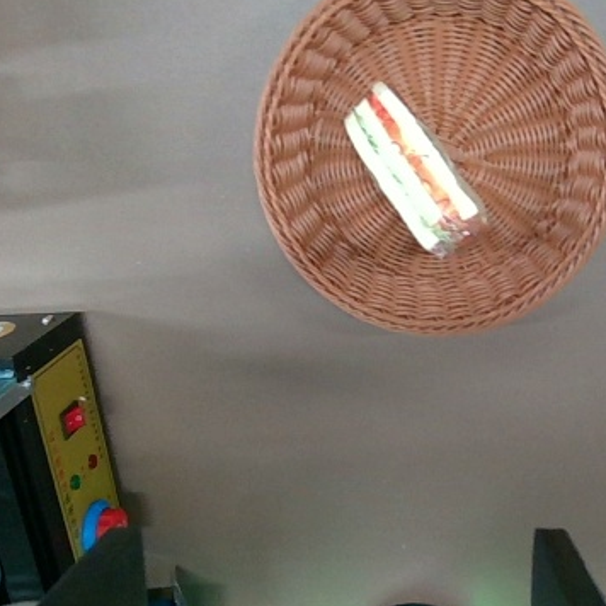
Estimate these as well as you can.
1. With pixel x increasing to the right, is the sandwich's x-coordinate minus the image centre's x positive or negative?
positive
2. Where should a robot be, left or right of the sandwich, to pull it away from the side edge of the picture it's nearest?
left
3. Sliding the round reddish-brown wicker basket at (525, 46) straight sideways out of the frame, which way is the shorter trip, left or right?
right
